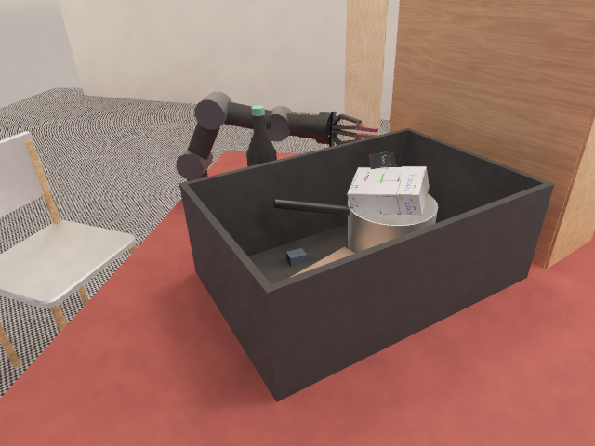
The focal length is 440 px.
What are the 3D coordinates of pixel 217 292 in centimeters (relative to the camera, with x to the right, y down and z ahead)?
(-15.6, 13.4, 84.9)

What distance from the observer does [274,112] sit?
120.8 cm

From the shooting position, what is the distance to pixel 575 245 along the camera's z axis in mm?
1001

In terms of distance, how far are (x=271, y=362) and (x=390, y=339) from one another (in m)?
0.238

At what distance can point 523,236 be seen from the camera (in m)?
0.850

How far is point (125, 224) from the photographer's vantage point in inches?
107.73

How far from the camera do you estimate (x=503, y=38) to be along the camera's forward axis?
0.876m

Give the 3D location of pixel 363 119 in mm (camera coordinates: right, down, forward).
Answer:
(324, -505, 2140)

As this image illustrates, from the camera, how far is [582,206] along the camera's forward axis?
3.049 ft

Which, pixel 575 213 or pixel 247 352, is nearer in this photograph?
pixel 247 352

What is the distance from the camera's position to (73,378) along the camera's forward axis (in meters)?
0.741

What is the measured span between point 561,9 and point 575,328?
0.572 m

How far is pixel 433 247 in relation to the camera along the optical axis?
0.718m

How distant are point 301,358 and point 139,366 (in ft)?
0.969

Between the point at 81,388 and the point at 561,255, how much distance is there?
994mm

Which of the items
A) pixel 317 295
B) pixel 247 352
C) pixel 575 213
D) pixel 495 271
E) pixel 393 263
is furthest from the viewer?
pixel 575 213

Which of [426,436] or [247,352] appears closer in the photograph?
[426,436]

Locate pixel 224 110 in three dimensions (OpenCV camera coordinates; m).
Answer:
(-0.187, -0.290, 1.126)

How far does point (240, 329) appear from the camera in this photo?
0.765m

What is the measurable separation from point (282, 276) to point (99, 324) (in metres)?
0.375

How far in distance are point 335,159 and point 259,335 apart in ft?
1.674

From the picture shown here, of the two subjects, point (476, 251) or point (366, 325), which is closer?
point (366, 325)

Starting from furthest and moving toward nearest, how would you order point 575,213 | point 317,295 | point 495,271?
point 575,213
point 495,271
point 317,295
